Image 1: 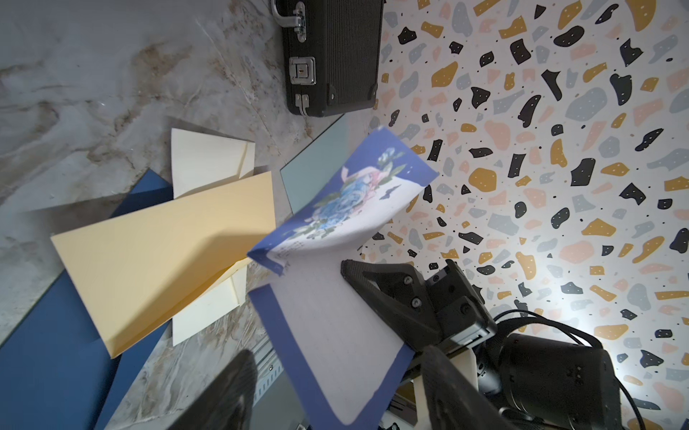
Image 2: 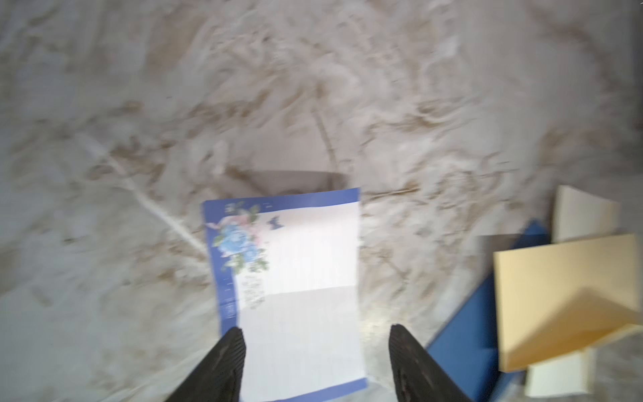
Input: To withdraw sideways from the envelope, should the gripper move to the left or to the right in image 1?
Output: right
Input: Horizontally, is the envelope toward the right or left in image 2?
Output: right
